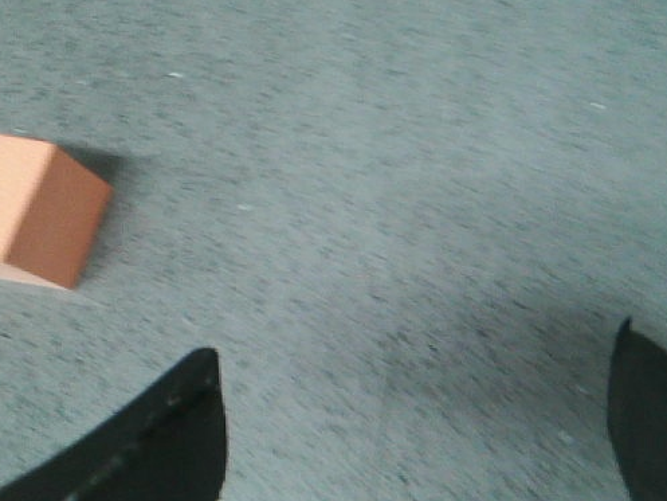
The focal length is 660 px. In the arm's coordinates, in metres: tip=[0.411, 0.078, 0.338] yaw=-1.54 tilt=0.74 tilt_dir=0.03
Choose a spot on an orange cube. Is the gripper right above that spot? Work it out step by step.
Orange cube: pixel (42, 203)
Where the gripper would land: (422, 442)
Gap right in the image ≈ -0.172 m
Gap up in the image ≈ 0.106 m
Image right, in the arm's axes = (cos(yaw), sin(yaw)) = (cos(-1.54), sin(-1.54)) = (0.031, -1.000)
Image up, in the arm's axes = (-sin(yaw), cos(yaw)) = (1.000, 0.031)
Move = gap right × image right + gap up × image up = -0.172 × (0.031, -1.000) + 0.106 × (1.000, 0.031) = (0.101, 0.175) m
Target = tip + move = (0.411, 0.078) + (0.101, 0.175) = (0.512, 0.253) m
Distance to move = √(0.101² + 0.175²) = 0.202 m
Lined up (within 0.02 m)? 0.202 ≥ 0.02, so no
